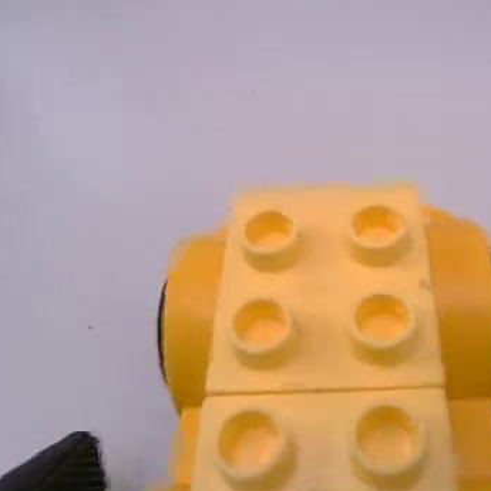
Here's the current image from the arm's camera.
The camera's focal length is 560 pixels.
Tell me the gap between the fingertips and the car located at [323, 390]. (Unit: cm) Around 3 cm
